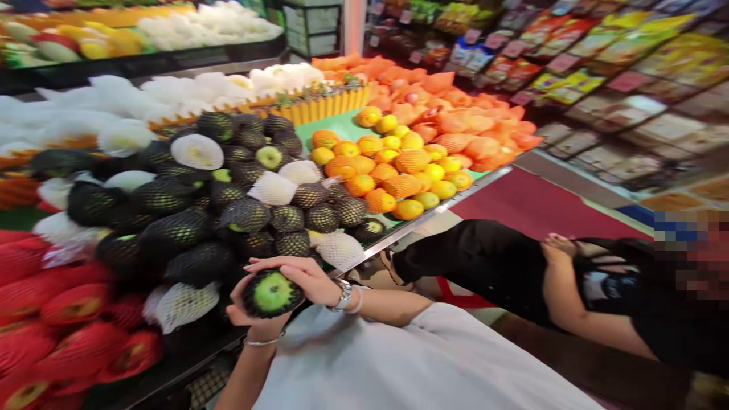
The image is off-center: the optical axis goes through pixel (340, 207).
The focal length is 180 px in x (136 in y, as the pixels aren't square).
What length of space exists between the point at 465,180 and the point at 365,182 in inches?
13.19

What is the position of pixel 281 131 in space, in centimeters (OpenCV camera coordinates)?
(-17.6, -29.9, 53.4)

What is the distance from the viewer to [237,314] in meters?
0.197

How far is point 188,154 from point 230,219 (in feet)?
0.859

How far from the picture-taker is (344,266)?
42.4 cm

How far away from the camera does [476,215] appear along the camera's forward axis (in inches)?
63.04

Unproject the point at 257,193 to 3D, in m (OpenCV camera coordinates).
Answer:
(-0.184, -0.042, 0.398)

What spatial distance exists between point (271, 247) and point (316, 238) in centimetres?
11.6

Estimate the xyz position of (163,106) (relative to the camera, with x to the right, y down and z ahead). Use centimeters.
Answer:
(-63.5, -48.4, 64.4)

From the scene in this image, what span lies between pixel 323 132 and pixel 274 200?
358mm

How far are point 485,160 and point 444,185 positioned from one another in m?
0.281

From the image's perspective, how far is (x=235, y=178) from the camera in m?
0.429

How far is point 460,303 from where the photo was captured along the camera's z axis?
1169mm

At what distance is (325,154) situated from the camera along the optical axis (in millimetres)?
577

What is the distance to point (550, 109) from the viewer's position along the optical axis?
1.800m

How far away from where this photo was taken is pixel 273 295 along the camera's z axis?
222 mm

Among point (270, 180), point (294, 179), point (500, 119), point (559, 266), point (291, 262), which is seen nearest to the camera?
point (291, 262)

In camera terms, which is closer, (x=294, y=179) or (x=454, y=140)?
(x=294, y=179)

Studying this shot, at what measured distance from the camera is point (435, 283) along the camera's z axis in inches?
50.98

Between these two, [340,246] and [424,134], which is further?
[424,134]

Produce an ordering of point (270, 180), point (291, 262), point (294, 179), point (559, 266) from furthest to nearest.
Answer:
point (559, 266)
point (294, 179)
point (270, 180)
point (291, 262)

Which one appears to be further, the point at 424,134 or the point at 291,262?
the point at 424,134

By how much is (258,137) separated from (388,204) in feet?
1.473
